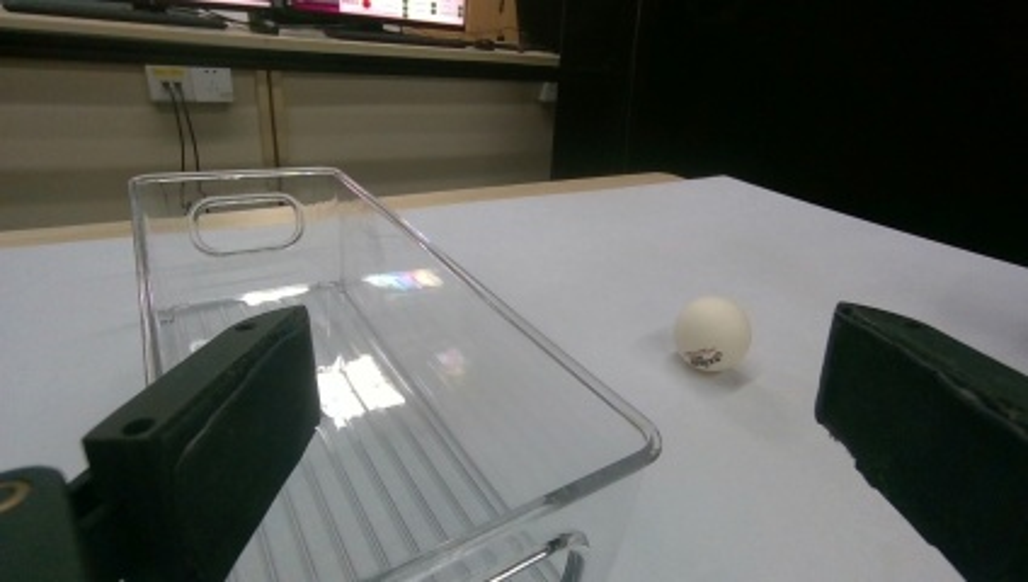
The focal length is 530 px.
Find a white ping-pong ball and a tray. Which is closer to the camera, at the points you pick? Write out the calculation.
White ping-pong ball: pixel (711, 323), depth ~ 26.7 cm
Tray: pixel (461, 481), depth ~ 20.1 cm
Depths: 20.1 < 26.7
Answer: tray
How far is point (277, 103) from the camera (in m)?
1.41
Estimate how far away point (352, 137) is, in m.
1.56
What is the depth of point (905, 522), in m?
0.20
